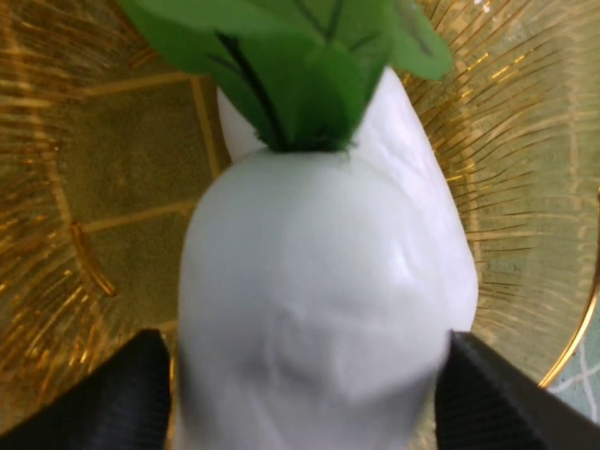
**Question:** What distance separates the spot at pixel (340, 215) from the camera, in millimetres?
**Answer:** 99

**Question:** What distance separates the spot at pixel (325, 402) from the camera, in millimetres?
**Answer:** 101

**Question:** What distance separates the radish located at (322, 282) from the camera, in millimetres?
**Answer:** 96

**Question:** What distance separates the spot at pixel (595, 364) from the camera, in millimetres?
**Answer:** 250

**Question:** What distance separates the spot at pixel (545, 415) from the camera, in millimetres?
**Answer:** 82

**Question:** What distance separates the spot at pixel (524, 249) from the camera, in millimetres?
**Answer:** 222

